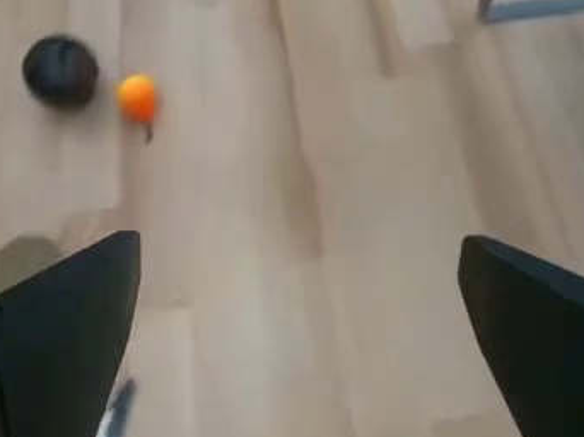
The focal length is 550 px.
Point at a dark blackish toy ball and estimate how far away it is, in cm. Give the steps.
Pixel: (60, 62)
Opposite edges: (23, 72), (98, 72)
Apparent size = 98 - 23 = 75 px
Real size ~ 5.4 cm
Distance from the camera = focal length * real size / apparent size = 550 * 5.4 / 75 = 39.6 cm
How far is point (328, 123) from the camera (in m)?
0.419
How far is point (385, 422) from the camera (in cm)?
32.5
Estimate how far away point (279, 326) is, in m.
0.355
